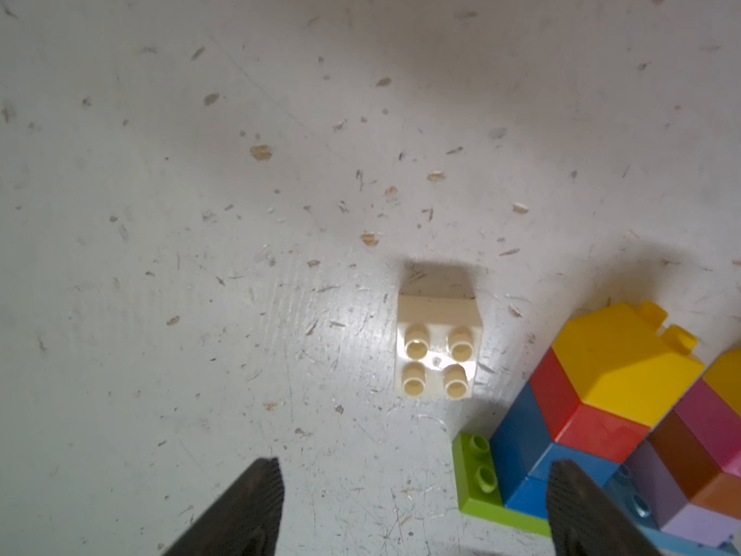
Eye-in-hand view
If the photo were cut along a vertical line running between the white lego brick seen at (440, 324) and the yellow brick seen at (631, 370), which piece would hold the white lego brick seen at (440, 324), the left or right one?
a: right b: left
b
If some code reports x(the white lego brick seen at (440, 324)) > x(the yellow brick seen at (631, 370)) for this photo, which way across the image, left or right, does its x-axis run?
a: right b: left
b
